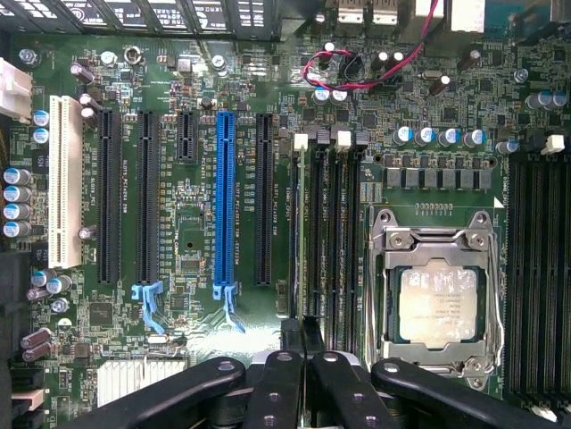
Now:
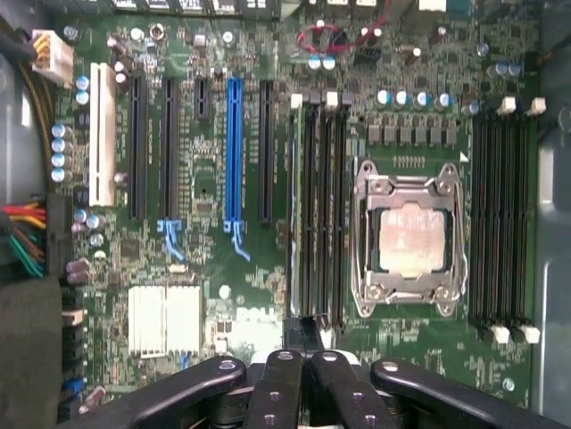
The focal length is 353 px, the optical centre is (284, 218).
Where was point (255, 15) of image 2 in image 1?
[251, 35]
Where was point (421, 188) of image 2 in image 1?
[449, 241]
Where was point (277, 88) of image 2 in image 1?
[277, 123]
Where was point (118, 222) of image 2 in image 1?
[86, 283]
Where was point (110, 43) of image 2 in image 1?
[74, 70]
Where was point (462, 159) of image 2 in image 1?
[496, 205]
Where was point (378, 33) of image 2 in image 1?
[399, 58]
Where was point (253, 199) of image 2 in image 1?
[249, 255]
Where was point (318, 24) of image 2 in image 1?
[328, 47]
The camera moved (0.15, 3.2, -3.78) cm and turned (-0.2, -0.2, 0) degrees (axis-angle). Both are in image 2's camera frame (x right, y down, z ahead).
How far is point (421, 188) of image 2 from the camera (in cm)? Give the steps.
Match in image 1: (449, 241)
Lens distortion: small
With the camera's turn undone = (449, 241) rotated by (0.2, 0.2, 0) degrees = (450, 240)
Parallax in y = 240 - 188 = 52 px
Pixels from centre = 240 - 218 = 22 px
Depth = (focal length · move down - pixels from centre · move ahead) / parallax = (353 · 3.2 - 22 · (-3.78)) / 52 = (1129.6 - (-83.16)) / 52 = 1212.76 / 52 = 23.3 cm
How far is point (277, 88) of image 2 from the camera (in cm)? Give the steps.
Match in image 1: (277, 123)
Lens distortion: small
With the camera's turn undone = (277, 123) rotated by (0.2, 0.2, 0) degrees = (278, 122)
Parallax in y = 122 - 88 = 34 px
Pixels from centre = 122 - 218 = -96 px
Depth = (focal length · move down - pixels from centre · move ahead) / parallax = (353 · 3.2 - (-96) · (-3.78)) / 34 = (1129.6 - 362.88) / 34 = 766.72 / 34 = 22.6 cm
